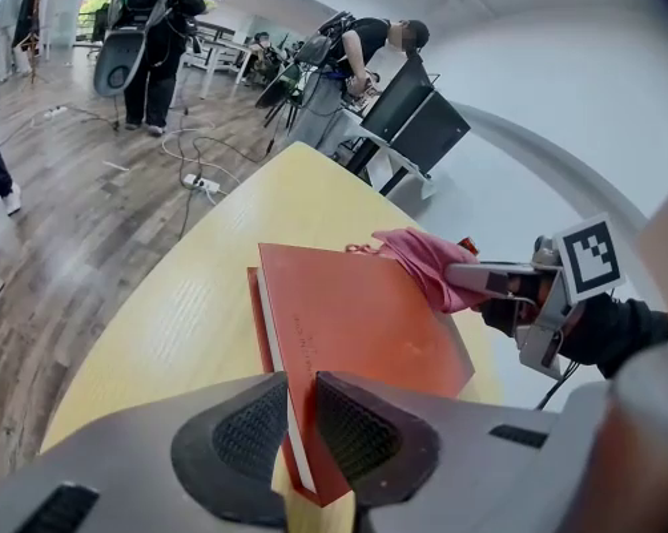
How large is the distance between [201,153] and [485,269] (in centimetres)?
181.3

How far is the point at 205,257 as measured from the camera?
14.9cm

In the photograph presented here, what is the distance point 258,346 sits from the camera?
0.137 metres

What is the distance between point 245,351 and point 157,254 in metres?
0.976

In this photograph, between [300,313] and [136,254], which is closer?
[300,313]

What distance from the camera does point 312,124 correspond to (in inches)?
50.66

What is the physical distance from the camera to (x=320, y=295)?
0.467ft

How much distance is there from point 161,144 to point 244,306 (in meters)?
1.791

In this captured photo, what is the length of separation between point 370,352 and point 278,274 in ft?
0.288

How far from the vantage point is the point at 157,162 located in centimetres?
95.9

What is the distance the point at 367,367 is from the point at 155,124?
2036 mm

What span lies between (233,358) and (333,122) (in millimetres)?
1674

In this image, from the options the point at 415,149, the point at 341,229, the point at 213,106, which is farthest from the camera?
the point at 213,106

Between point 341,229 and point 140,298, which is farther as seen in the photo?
point 341,229

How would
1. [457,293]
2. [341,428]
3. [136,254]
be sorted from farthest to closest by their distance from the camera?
[136,254] > [457,293] > [341,428]

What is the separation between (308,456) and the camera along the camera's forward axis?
0.091m

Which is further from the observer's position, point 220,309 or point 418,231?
point 418,231

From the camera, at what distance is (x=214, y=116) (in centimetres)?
168.5

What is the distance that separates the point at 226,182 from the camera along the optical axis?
124.2cm

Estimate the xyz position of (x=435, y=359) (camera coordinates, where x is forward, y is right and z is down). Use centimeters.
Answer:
(17.2, 9.7, 8.5)

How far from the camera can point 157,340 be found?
9.5 centimetres

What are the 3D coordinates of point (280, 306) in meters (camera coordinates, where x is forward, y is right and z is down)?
(0.124, -0.034, 0.026)

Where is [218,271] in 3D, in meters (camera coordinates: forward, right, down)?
(0.150, -0.095, 0.004)
